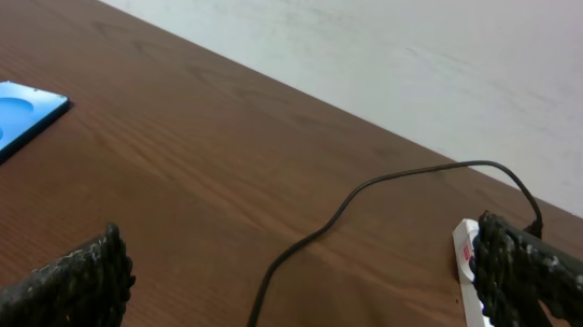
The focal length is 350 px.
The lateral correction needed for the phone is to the left.
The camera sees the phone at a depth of 33.5 cm.
